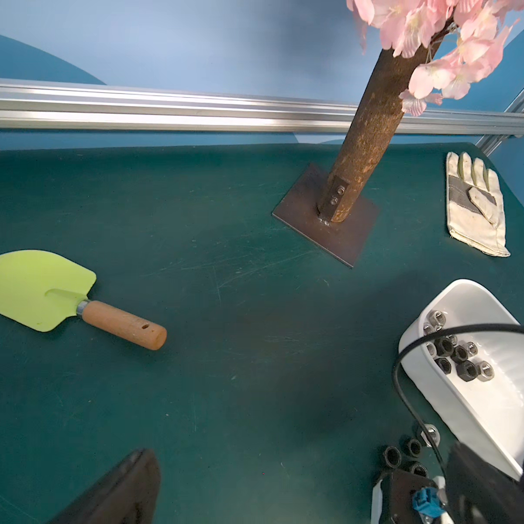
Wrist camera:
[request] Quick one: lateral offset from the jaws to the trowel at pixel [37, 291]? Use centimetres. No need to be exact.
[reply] left 26
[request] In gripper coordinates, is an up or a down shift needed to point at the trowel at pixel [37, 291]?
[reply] down
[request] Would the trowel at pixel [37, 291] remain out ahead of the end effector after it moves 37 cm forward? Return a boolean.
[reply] False
